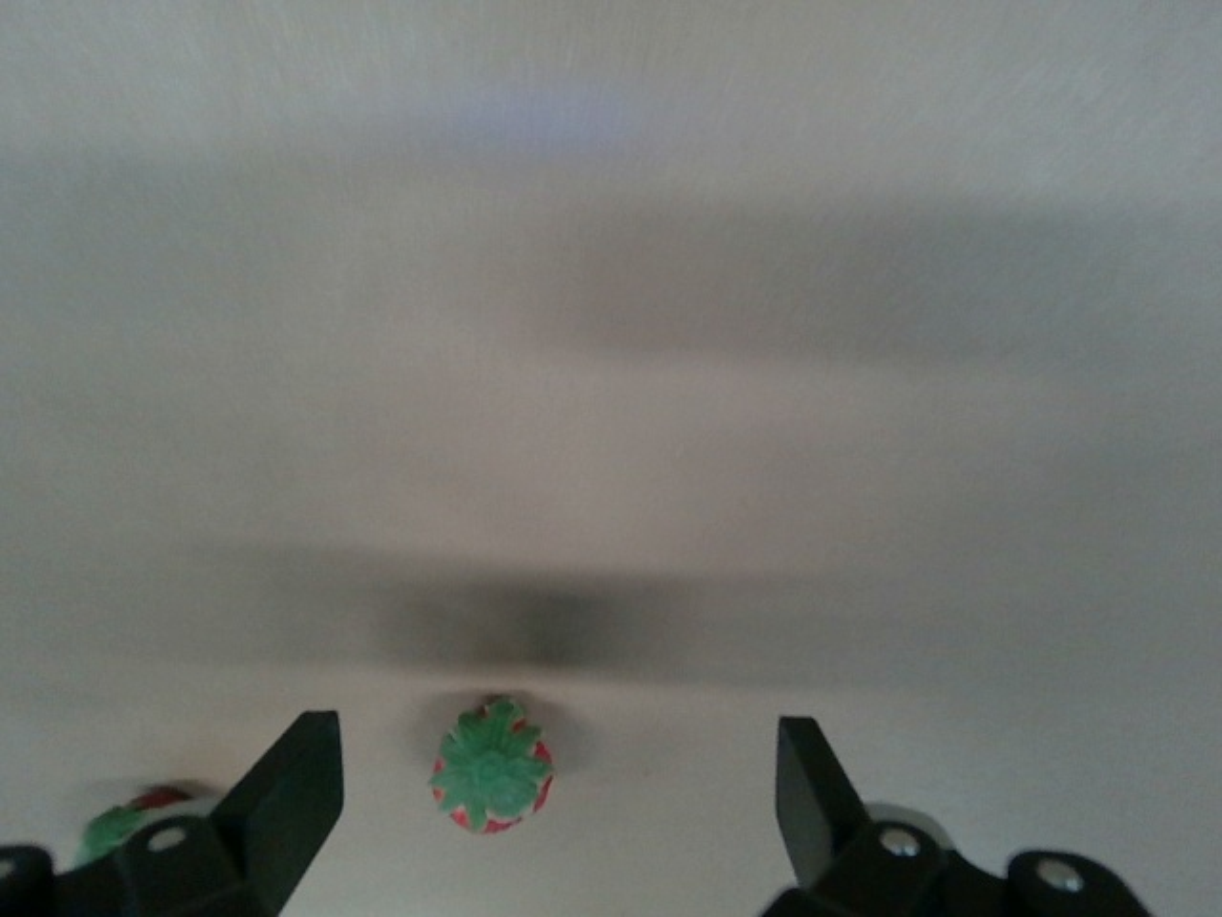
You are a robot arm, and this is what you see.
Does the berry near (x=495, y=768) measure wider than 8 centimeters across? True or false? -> False
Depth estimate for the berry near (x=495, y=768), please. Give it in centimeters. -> The berry near (x=495, y=768) sits about 19.3 centimeters away.
